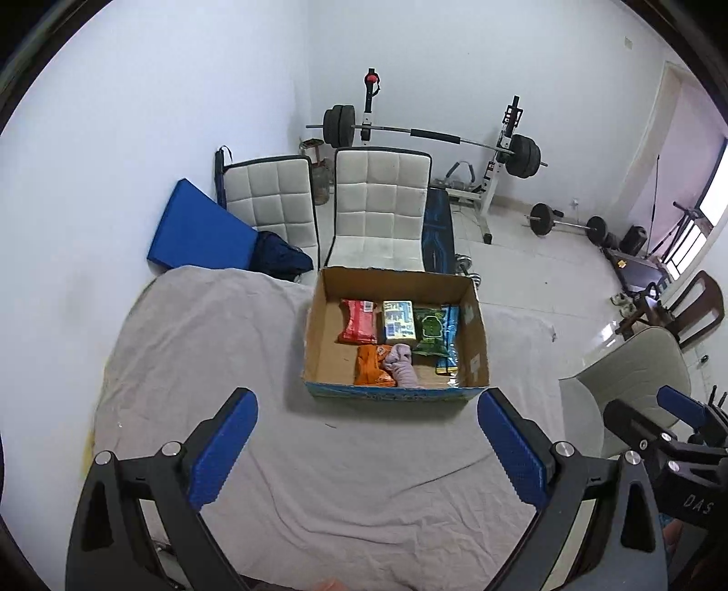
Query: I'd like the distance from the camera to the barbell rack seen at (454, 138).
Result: 153.6 cm
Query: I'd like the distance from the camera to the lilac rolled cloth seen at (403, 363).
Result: 53.2 cm
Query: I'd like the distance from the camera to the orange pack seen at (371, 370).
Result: 53.4 cm
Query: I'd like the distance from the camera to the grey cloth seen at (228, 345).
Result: 58.5 cm
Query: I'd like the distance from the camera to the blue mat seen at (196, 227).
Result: 78.8 cm
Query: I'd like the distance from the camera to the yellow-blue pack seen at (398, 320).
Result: 58.9 cm
